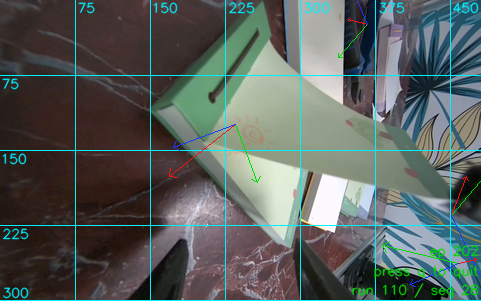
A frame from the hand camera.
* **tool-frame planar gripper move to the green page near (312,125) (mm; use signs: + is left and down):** (-41, -56)
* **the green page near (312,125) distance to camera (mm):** 96
